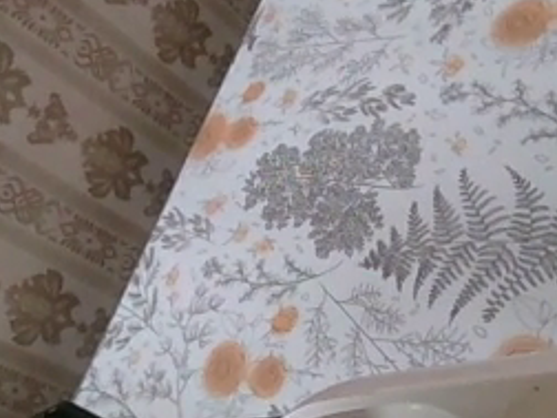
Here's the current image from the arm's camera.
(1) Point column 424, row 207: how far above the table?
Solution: 0.0 inches
